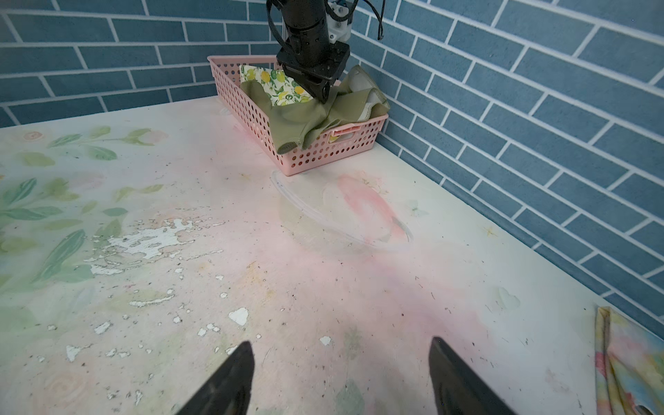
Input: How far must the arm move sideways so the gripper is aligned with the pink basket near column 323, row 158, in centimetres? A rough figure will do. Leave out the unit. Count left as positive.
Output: 2
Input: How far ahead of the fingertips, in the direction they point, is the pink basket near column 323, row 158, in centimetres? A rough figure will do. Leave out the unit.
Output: 41
